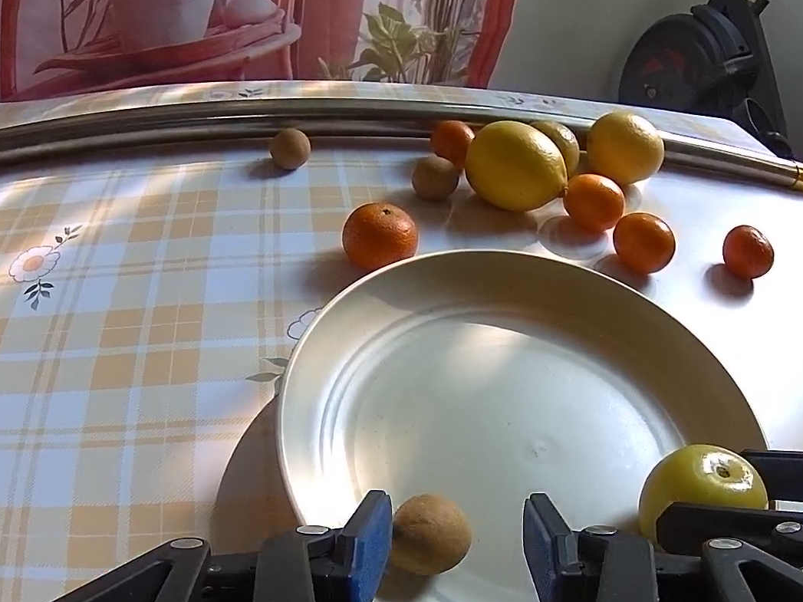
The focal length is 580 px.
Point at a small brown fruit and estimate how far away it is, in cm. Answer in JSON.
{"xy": [432, 534], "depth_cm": 16.8}
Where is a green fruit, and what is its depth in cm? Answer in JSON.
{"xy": [705, 475], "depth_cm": 18.2}
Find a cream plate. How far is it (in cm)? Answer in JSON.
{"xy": [475, 378], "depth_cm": 24.5}
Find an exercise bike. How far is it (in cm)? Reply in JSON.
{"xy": [705, 60], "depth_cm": 109.9}
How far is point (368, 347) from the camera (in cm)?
23.7
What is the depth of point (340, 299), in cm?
22.7
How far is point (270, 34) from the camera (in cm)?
65.9
